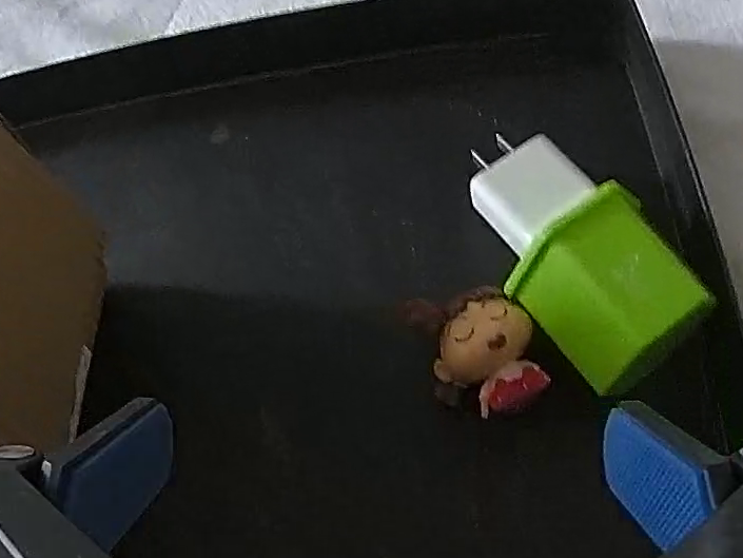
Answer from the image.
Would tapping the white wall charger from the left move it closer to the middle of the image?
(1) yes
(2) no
(2)
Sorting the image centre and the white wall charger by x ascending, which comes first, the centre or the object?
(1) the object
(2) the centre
(2)
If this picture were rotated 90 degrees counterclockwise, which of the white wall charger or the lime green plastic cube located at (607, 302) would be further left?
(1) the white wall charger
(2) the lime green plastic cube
(1)
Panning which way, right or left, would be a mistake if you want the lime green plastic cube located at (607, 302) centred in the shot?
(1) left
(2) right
(1)
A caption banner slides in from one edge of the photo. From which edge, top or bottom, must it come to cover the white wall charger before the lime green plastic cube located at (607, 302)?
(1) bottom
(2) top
(2)
